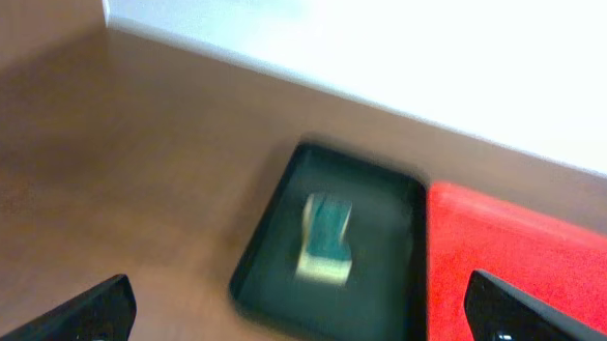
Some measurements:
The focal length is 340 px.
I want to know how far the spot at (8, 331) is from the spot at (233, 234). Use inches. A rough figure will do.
8 in.
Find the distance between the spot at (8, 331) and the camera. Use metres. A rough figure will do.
0.27 m.
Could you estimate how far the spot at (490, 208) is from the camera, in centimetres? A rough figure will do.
49 cm.
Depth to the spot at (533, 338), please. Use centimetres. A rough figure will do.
7 cm.
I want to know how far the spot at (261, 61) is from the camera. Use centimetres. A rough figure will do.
68 cm.
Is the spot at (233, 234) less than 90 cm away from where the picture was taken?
Yep.
